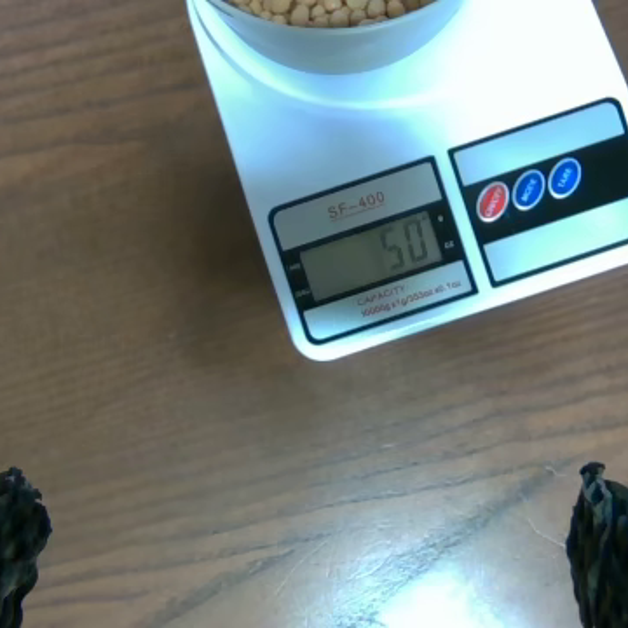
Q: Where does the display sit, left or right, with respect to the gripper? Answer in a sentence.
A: For the display, it's right.
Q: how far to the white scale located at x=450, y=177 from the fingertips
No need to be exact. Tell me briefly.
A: Looks like 158 mm.
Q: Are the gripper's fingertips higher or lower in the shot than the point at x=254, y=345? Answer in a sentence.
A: In the shot, the gripper's fingertips appear lower than the point at x=254, y=345.
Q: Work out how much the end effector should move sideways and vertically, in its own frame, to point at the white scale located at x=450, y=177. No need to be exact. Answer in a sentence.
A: Move the gripper 54 mm right and 25 mm up.
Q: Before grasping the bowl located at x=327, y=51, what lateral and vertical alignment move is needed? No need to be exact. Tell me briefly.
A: Approximately 6 mm right and 69 mm up.
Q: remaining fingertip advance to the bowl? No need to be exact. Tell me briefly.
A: Estimated 131 mm.
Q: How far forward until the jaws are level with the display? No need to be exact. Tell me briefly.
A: 135 mm ahead.
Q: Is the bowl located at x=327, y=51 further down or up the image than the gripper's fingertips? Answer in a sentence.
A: In the image, the bowl located at x=327, y=51 appears further up.
